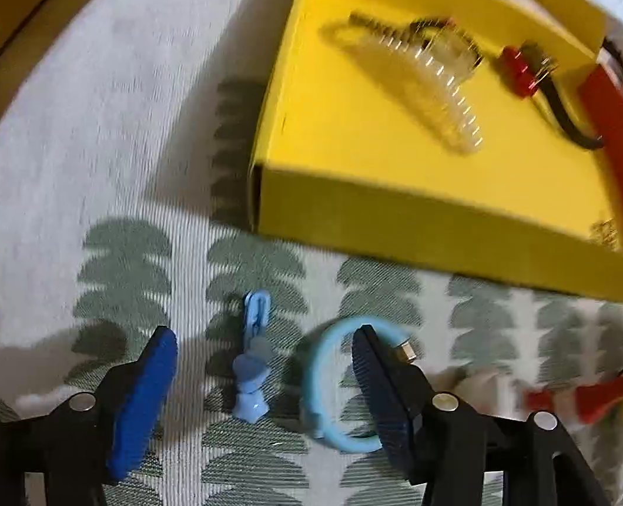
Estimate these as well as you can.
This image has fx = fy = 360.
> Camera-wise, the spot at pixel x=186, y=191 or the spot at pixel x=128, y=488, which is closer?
the spot at pixel x=128, y=488
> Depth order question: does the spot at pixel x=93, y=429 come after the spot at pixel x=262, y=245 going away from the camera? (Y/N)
N
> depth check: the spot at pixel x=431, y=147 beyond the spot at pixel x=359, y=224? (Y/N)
Y
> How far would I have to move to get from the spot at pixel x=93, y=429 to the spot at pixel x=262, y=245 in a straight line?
around 117 millimetres
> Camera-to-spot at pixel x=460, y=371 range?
around 176 millimetres
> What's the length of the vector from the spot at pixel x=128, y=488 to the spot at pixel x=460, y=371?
around 169 millimetres
